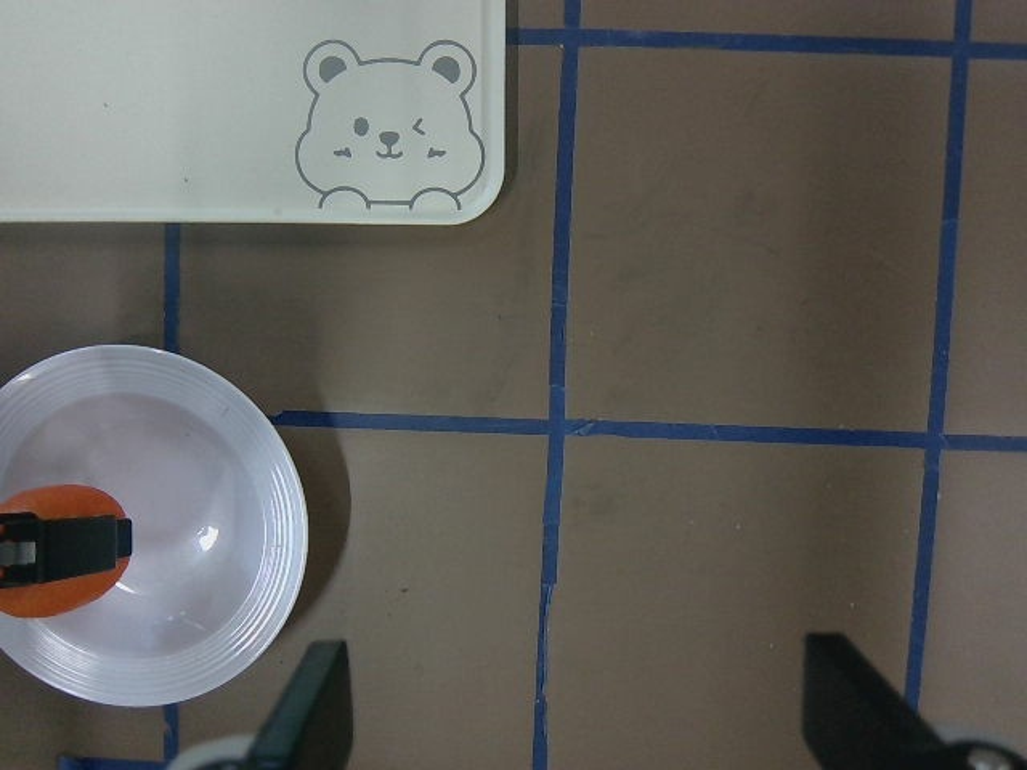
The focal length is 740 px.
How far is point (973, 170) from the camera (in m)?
0.46
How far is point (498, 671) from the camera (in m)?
0.49
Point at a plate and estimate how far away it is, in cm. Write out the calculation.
Pixel: (137, 424)
Opposite edges: (153, 350), (153, 705)
Span in the image = 705 - 350 = 355 px
Actual span ≈ 22.2 cm
Distance from the camera = focal length × actual span / span in the image = 740 × 22.2 / 355 = 46.3 cm
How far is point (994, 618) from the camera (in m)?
0.48
